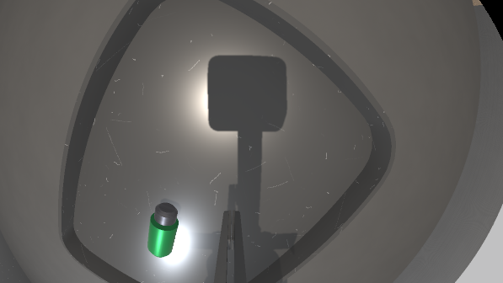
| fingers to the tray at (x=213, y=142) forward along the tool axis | 4.9 centimetres |
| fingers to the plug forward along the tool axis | 0.5 centimetres |
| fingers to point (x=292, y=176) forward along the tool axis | 4.1 centimetres |
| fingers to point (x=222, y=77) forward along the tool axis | 6.3 centimetres |
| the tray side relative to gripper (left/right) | Left |
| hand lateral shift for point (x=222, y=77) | Left by 0.8 centimetres |
